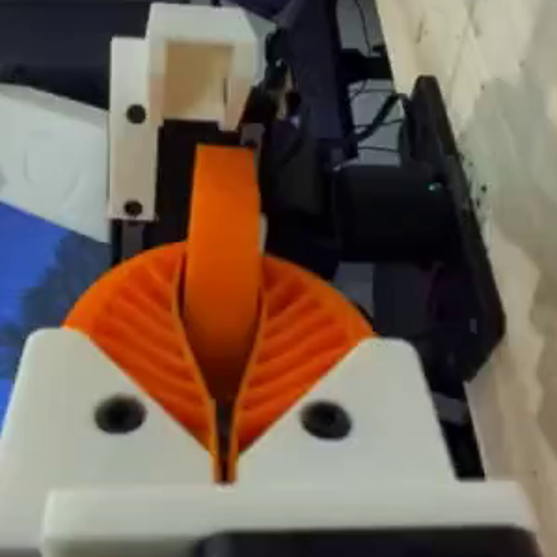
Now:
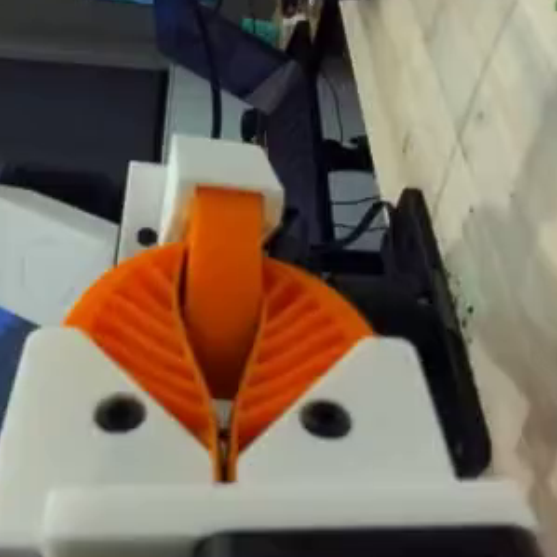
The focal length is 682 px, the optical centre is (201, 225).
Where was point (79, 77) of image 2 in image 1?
[99, 12]
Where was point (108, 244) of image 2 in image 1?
[101, 130]
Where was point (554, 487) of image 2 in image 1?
out of view
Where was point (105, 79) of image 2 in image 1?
[126, 12]
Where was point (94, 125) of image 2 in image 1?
hidden
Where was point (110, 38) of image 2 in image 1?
out of view
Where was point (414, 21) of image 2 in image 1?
out of view
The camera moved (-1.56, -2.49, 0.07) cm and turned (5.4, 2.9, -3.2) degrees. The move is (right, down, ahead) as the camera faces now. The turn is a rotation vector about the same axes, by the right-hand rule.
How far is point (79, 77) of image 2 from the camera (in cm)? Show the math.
In image 1: (99, 12)
Lens distortion: small
Corrected for the turn = (99, 12) rotated by (-5.4, -2.9, 3.2) degrees = (77, 73)
Parallax in y = 73 - 77 = -4 px, too small to triangulate
Depth by eye ≈ 421.0 cm
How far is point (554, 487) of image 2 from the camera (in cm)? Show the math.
In image 1: out of view, so can't triangulate
Depth by eye ≈ 29.9 cm
